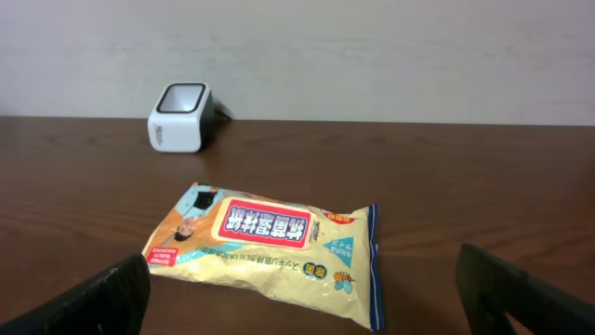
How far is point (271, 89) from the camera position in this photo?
575 millimetres

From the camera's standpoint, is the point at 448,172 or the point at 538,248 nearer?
the point at 538,248

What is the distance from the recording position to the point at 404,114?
0.58 m

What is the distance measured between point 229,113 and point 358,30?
0.29 meters

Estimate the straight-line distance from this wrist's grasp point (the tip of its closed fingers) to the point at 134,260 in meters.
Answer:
0.05

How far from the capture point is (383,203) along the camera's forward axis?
1.229 ft

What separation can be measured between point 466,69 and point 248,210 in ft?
1.53

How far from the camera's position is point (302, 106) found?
0.59 m

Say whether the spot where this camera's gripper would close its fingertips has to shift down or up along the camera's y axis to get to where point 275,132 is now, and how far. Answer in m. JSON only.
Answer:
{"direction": "up", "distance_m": 0.097}

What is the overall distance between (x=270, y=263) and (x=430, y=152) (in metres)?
0.35

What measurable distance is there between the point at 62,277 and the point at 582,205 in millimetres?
582

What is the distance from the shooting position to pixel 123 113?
632 mm

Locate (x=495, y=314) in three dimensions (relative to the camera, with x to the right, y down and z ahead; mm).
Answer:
(55, 41, 82)

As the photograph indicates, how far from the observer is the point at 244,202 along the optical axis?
299mm

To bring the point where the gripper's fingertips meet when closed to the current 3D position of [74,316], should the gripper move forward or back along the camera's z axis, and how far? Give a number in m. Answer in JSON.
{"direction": "back", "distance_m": 0.031}

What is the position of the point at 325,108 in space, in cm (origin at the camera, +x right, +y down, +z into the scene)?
(6.0, -11.2, 58.4)

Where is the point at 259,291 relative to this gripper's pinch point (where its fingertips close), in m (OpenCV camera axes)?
(-0.029, 0.070, 0.157)

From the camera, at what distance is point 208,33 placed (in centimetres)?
53.1

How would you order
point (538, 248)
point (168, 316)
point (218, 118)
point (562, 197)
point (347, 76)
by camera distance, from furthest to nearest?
point (218, 118) > point (347, 76) > point (562, 197) > point (538, 248) > point (168, 316)

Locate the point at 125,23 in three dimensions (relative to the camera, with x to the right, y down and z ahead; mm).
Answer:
(-302, -255, 535)

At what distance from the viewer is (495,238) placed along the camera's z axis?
31.9 cm

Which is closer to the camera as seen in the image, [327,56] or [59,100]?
[327,56]

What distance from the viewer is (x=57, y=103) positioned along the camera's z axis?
0.63 meters

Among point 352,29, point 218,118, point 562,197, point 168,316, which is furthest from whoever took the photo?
point 218,118

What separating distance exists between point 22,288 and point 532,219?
0.54 meters

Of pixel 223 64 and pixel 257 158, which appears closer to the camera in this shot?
pixel 257 158

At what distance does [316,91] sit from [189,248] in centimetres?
39.4
